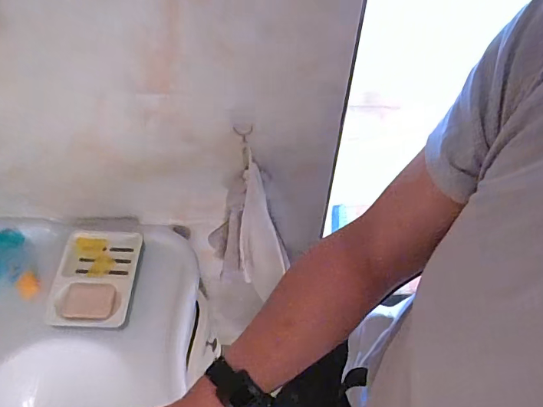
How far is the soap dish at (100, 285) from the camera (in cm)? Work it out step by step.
Endpoints: (95, 230), (95, 328)
True span ≈ 16.6 cm
Span in pixels = 328 - 230 = 98 px
Focal length ≈ 430 px
Depth = focal length * true span / span in pixels = 430 * 16.6 / 98 = 72.8 cm
